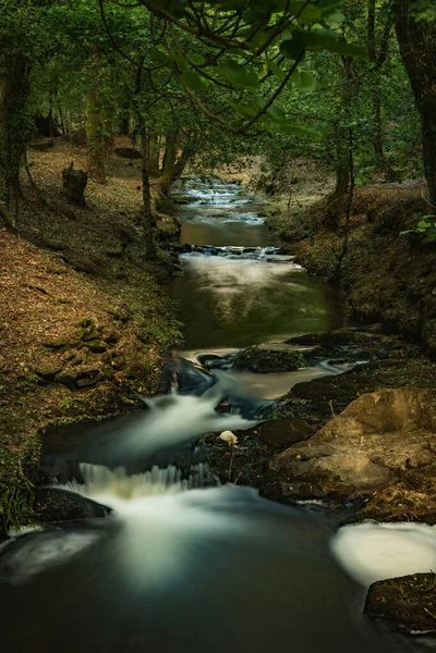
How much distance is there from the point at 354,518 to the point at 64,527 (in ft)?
9.97

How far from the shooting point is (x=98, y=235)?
602 inches

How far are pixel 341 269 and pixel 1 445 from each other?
1238 centimetres

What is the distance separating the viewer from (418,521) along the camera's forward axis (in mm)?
5293

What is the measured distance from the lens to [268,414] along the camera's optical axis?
8094 mm

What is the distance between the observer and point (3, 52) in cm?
1074

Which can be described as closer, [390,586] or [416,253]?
[390,586]

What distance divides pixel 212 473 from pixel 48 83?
37.0 feet

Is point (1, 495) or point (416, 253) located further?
point (416, 253)

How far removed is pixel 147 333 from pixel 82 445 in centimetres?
374

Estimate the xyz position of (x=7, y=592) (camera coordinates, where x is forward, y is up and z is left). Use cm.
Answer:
(486, -238, 188)

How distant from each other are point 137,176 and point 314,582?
2661 centimetres

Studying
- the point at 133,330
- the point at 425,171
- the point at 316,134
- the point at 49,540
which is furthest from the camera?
the point at 133,330

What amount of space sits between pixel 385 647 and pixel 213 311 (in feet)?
33.4

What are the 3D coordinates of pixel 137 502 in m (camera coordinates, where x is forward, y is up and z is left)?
(6.58, -2.13, 0.97)

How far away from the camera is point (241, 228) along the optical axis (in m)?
25.2

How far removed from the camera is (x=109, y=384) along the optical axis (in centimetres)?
828

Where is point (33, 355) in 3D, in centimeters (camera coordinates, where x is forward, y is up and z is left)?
(791, -42, 268)

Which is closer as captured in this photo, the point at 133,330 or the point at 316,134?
the point at 316,134

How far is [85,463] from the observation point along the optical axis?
22.4 feet

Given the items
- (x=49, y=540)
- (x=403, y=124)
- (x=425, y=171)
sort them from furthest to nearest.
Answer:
1. (x=403, y=124)
2. (x=425, y=171)
3. (x=49, y=540)

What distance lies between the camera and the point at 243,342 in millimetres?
11859

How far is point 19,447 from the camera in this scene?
6.44m
